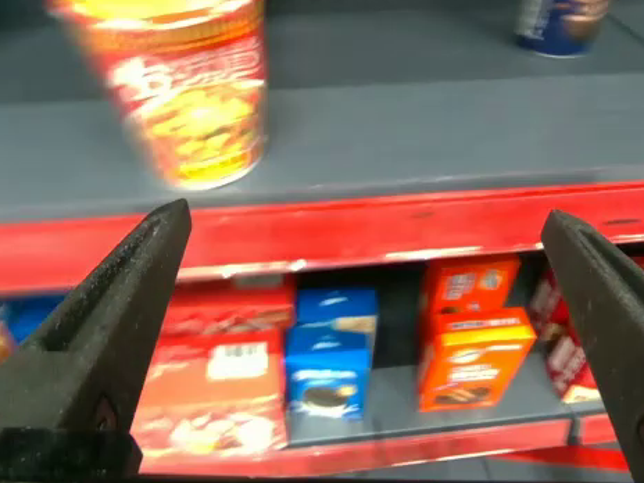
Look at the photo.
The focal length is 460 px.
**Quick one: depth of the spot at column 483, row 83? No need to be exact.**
Estimated at 36 cm.

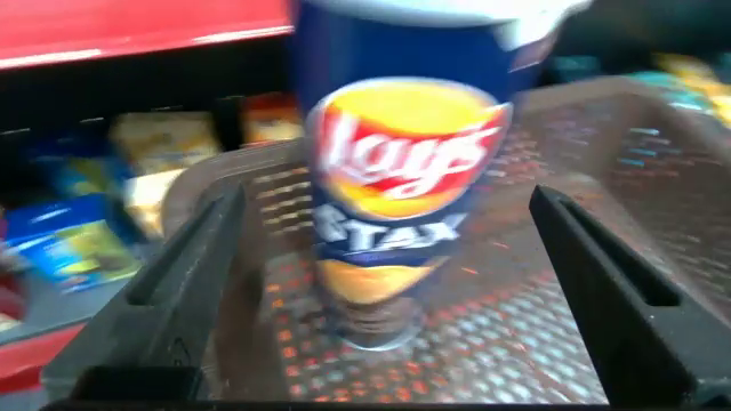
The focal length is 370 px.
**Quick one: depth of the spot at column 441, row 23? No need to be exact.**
Estimated at 7 cm.

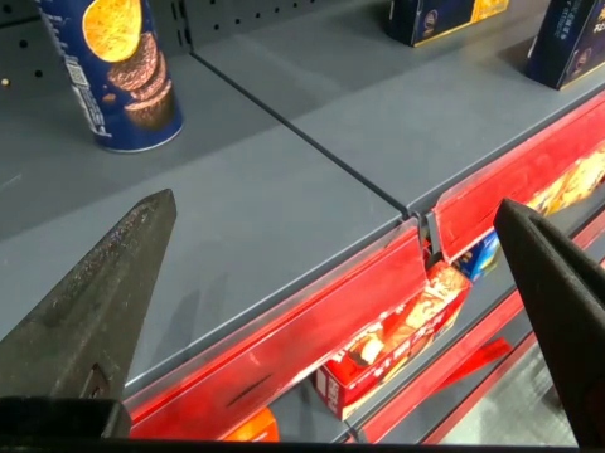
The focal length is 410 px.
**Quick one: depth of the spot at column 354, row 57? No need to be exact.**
Estimated at 39 cm.

